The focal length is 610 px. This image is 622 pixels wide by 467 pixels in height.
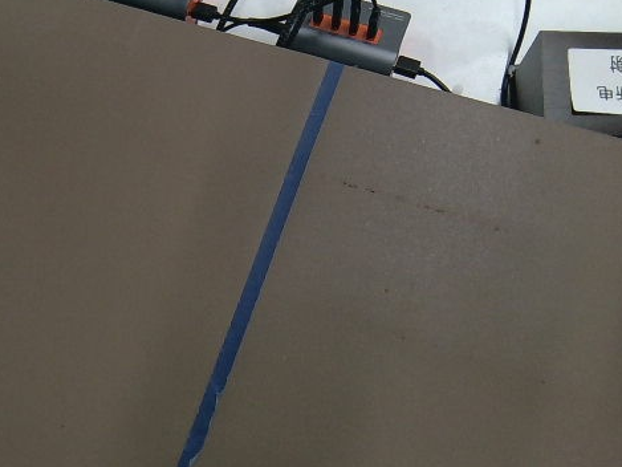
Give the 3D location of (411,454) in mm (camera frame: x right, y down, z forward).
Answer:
(56, 123, 342)

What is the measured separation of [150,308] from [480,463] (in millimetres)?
209

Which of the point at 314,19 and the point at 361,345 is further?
the point at 314,19

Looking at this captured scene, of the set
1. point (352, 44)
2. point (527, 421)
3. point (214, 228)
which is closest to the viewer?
point (527, 421)

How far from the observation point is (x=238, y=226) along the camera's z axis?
0.379 m

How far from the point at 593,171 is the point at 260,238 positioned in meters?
0.207

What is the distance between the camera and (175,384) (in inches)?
13.84

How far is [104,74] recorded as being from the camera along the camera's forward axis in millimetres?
408

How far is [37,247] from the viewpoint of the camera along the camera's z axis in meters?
0.375

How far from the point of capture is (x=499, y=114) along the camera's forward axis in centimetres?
39.9

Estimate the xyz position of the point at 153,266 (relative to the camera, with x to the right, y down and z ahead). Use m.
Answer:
(-0.097, 0.020, 0.372)

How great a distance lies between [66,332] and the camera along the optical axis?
36.0cm

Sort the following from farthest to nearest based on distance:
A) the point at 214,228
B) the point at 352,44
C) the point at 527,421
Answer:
the point at 352,44 > the point at 214,228 > the point at 527,421

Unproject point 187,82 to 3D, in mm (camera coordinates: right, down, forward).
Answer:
(-82, -100, 406)

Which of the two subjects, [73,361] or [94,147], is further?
[94,147]

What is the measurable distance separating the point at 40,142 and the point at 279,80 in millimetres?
162

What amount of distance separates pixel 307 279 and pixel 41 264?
6.51 inches

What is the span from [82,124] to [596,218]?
0.327m

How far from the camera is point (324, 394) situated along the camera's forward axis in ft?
1.150

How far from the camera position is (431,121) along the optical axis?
0.398 metres

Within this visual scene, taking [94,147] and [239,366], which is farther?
[94,147]

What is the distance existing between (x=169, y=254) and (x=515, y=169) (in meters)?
0.220

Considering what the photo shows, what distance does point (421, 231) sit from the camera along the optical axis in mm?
378
